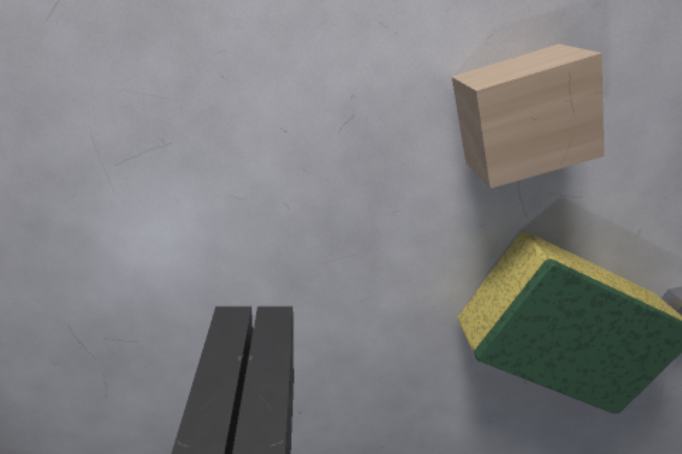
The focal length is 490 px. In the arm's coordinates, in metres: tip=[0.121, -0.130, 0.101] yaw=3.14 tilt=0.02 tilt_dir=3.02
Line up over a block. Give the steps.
Block: pixel (531, 113)
Spot straight below the gripper: (281, 136)
Gap right in the image ≈ 0.099 m
Gap up in the image ≈ 0.018 m
Image right, in the arm's axes = (cos(yaw), sin(yaw)) = (cos(3.14), sin(3.14)) = (-1.000, 0.002)
Image up, in the arm's axes = (-sin(yaw), cos(yaw)) = (-0.002, -1.000)
Move = gap right · image right + gap up · image up = 0.099 · (-1.000, 0.002) + 0.018 · (-0.002, -1.000) = (-0.099, -0.018) m
Target = tip + move = (0.121, -0.130) + (-0.099, -0.018) = (0.022, -0.148) m
Length of the move = √((-0.099)² + (-0.018)²) = 0.101 m
Lined up to begin with (within 0.02 m)? 0.101 ≥ 0.02, so no
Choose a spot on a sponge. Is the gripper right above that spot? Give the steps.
Sponge: pixel (572, 326)
Spot straight below the gripper: (281, 136)
Gap right in the image ≈ 0.140 m
Gap up in the image ≈ -0.084 m
Image right, in the arm's axes = (cos(yaw), sin(yaw)) = (cos(3.14), sin(3.14)) = (-1.000, 0.002)
Image up, in the arm's axes = (-sin(yaw), cos(yaw)) = (-0.002, -1.000)
Move = gap right · image right + gap up · image up = 0.140 · (-1.000, 0.002) + (-0.084) · (-0.002, -1.000) = (-0.140, 0.084) m
Target = tip + move = (0.121, -0.130) + (-0.140, 0.084) = (-0.019, -0.046) m
Length of the move = √((-0.140)² + 0.084²) = 0.163 m
Lined up (within 0.02 m)? 0.163 ≥ 0.02, so no
